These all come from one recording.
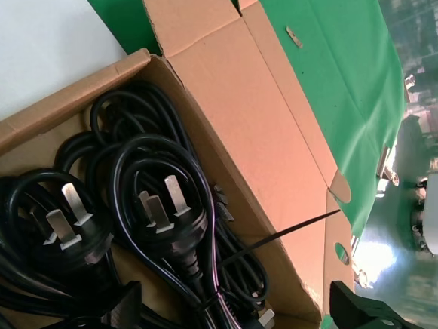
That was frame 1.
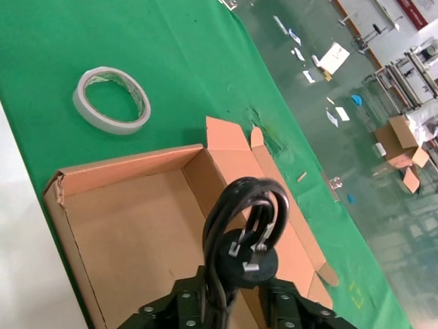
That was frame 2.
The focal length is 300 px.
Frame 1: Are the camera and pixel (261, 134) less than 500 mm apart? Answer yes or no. Yes.
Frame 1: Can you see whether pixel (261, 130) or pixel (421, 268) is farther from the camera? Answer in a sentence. In terms of distance to the camera, between pixel (261, 130) and pixel (421, 268) the larger belongs to pixel (421, 268).
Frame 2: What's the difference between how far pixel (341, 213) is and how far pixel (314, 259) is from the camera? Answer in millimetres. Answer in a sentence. Relative to the camera, pixel (341, 213) is deeper than pixel (314, 259) by 151 mm.
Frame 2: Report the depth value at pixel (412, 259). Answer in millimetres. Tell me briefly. Pixel (412, 259) lies at roughly 3219 mm from the camera.
